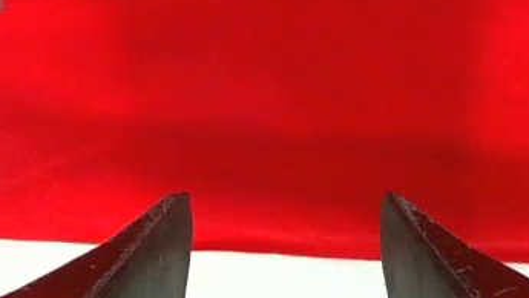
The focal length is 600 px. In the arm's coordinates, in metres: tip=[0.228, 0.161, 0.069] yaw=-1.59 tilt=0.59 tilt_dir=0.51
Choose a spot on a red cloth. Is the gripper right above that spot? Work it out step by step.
Red cloth: pixel (499, 16)
Going straight down, the gripper lands at: (334, 141)
Gap right in the picture ≈ 0.045 m
Gap up in the picture ≈ 0.042 m
Picture right, in the arm's axes = (cos(yaw), sin(yaw)) = (cos(-1.59), sin(-1.59)) = (-0.019, -1.000)
Picture up, in the arm's axes = (-sin(yaw), cos(yaw)) = (1.000, -0.019)
Move = gap right * picture right + gap up * picture up = 0.045 * (-0.019, -1.000) + 0.042 * (1.000, -0.019) = (0.041, -0.046) m
New position = tip + move = (0.228, 0.161) + (0.041, -0.046) = (0.269, 0.115) m
Distance to move = sqrt(0.041^2 + (-0.046)^2) = 0.062 m
Lined up (within 0.02 m)? 0.062 >= 0.02, so no
